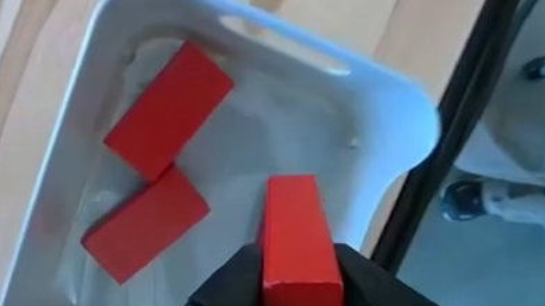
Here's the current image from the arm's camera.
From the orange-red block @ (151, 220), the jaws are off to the right as seen in the photo.
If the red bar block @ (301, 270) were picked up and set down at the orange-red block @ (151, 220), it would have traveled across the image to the left.
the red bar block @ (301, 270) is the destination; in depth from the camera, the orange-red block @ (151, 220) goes closer
